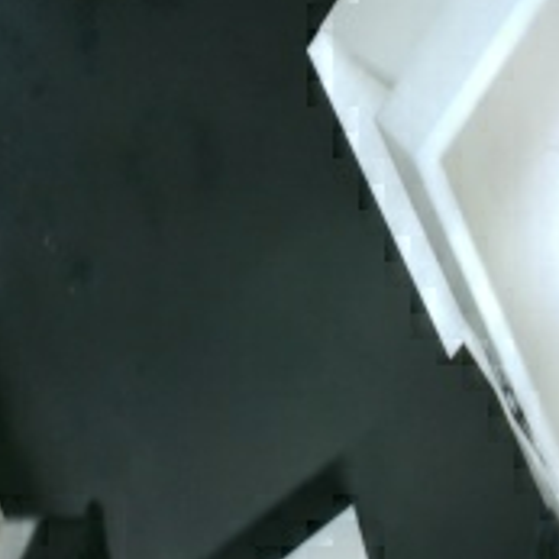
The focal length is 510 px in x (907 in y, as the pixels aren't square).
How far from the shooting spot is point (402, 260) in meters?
0.246

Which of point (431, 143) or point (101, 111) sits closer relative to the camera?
point (431, 143)

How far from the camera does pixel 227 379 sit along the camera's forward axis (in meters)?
0.244

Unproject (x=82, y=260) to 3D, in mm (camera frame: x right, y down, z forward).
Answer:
(-86, -5, 224)

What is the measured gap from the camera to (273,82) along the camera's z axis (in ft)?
0.725

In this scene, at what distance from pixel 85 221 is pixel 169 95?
0.048m

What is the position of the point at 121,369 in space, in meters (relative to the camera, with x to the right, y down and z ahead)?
(-0.073, 0.023, 0.236)

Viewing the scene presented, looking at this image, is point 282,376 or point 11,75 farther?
point 282,376

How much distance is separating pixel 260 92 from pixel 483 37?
12.5 centimetres

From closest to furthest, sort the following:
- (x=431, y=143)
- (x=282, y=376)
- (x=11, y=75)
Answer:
(x=431, y=143), (x=11, y=75), (x=282, y=376)

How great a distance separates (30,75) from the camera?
0.208 m

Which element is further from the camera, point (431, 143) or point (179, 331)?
point (179, 331)

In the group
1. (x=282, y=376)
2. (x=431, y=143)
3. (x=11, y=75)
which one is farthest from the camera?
(x=282, y=376)

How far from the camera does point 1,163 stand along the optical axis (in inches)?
8.37

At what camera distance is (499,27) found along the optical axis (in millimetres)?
105

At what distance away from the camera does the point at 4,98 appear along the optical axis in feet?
0.683

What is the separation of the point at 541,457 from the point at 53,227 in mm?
191

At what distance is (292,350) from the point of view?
24.6 cm

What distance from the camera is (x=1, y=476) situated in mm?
238

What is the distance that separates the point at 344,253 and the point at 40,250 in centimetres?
13.5

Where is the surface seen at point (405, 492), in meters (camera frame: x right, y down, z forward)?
(0.067, 0.064, 0.271)

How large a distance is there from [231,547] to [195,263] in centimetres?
8.8

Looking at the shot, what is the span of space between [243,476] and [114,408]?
65mm
